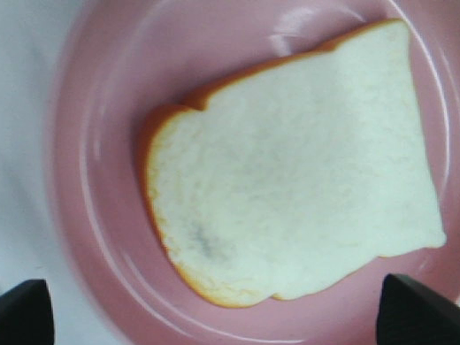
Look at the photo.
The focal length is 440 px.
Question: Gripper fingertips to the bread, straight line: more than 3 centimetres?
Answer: yes

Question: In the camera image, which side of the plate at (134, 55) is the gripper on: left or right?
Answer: right

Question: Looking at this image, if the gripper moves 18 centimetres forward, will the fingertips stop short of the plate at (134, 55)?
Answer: no

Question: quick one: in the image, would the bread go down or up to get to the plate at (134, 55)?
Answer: up

